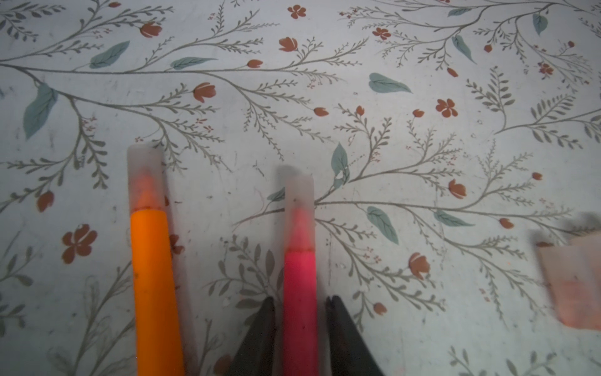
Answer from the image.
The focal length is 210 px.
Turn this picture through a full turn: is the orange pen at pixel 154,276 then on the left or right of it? left
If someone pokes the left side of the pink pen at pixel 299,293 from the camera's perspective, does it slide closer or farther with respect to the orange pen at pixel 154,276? farther
